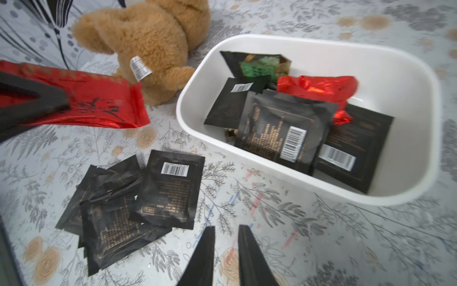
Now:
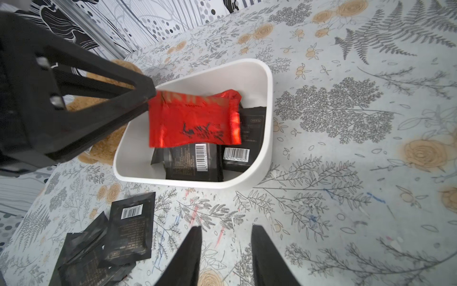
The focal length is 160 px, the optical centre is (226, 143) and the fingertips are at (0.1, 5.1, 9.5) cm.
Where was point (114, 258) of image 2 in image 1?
[148, 215]
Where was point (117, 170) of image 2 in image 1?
[181, 116]
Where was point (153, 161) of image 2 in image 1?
[209, 122]
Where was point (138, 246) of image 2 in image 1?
[179, 212]
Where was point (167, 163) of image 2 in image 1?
[240, 134]
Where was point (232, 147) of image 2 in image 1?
[331, 145]
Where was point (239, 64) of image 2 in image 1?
[375, 51]
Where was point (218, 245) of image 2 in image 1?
[287, 248]
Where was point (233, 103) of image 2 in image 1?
[343, 94]
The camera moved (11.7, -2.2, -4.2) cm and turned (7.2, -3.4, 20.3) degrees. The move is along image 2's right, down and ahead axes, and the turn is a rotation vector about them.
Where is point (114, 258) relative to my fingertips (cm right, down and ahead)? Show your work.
Match in image 1: (148, 215)
Lens distortion: small
With the camera's turn undone = (148, 215) rotated by (-7.2, 3.4, -20.3) degrees = (188, 261)
Parallax in x = 188 − 114 = 74 px
Pixels from centre = 188 − 226 = -38 px
Depth = (focal length × move right − pixels from centre × move ahead) / parallax = (160 × 11.7 − (-38) × (-4.2)) / 74 = (1872 − 159.6) / 74 = 1712.4 / 74 = 23.1 cm
Right of the camera ≈ -16.3 cm
Down from the camera ≈ 15.6 cm
From the fingertips = (right, down, depth) − fingertips = (-16.3, 15.6, 23.1) − (0.1, 5.1, 9.5) = (-16.4, 10.5, 13.6) cm
Between the fingers? no
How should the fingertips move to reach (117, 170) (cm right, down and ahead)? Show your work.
Match in image 1: (181, 116)
Lens distortion: small
With the camera's turn undone = (181, 116) rotated by (-7.2, 3.4, -20.3) degrees = (188, 151)
Parallax in x = 188 − 117 = 71 px
Pixels from centre = 188 − 226 = -38 px
Depth = (focal length × move right − pixels from centre × move ahead) / parallax = (160 × 11.7 − (-38) × (-4.2)) / 71 = (1872 − 159.6) / 71 = 1712.4 / 71 = 24.1 cm
Right of the camera ≈ -16.4 cm
Down from the camera ≈ 3.9 cm
From the fingertips = (right, down, depth) − fingertips = (-16.4, 3.9, 24.1) − (0.1, 5.1, 9.5) = (-16.5, -1.2, 14.6) cm
Between the fingers? no
